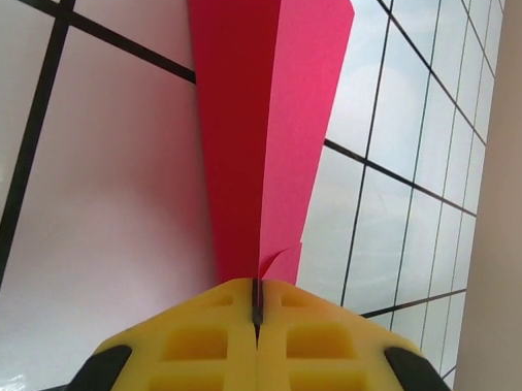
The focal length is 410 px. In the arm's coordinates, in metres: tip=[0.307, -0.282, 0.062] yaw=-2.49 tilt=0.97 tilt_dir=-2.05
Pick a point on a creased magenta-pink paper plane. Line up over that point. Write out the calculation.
Creased magenta-pink paper plane: at (270, 31)
Where the gripper would land: (123, 252)
Offset right in the image: about 0.056 m
Offset up in the image: about 0.073 m
Image right, in the arm's axes = (cos(yaw), sin(yaw)) = (cos(-2.49), sin(-2.49)) = (-0.795, -0.606)
Image up, in the arm's axes = (-sin(yaw), cos(yaw)) = (0.606, -0.795)
Move = offset right * image right + offset up * image up = 0.056 * (-0.795, -0.606) + 0.073 * (0.606, -0.795) = (0.000, -0.092) m
Goal = tip + move = (0.307, -0.282) + (0.000, -0.092) = (0.307, -0.374) m
Length of the move = sqrt(0.000^2 + (-0.092)^2) = 0.092 m
Lined up already (within 0.02 m)? 0.092 >= 0.02, so no
